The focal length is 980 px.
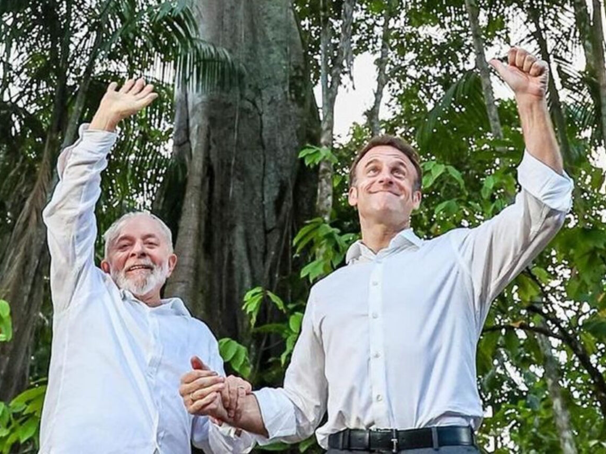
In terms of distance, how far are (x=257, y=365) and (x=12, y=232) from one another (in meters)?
1.59

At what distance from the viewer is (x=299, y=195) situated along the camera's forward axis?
638 cm

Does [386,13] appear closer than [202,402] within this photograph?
No

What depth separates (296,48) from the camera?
7.01 m

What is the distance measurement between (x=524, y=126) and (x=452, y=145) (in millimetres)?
5483

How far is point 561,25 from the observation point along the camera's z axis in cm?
687

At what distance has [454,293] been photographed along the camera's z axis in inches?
91.0

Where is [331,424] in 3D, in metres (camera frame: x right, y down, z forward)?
(0.07, 0.46, 2.27)

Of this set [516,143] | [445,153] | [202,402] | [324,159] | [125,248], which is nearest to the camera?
[202,402]

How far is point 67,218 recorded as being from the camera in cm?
253

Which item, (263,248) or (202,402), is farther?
(263,248)

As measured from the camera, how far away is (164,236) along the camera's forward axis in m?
2.78

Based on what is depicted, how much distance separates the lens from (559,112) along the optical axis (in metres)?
6.00

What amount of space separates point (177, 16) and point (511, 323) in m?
2.85

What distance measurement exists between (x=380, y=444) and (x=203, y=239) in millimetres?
3769

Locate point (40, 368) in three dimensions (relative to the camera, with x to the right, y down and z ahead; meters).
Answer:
(-2.50, 1.35, 9.32)

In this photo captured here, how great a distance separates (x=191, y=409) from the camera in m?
2.25

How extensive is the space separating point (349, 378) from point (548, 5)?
5.09 metres

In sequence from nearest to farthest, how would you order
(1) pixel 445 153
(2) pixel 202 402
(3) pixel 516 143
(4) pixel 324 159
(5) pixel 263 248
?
(2) pixel 202 402 → (3) pixel 516 143 → (4) pixel 324 159 → (5) pixel 263 248 → (1) pixel 445 153

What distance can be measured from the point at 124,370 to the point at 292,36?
4.86 meters

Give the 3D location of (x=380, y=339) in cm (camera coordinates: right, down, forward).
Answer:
(18, 26, 225)

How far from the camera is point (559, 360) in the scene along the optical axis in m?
7.29
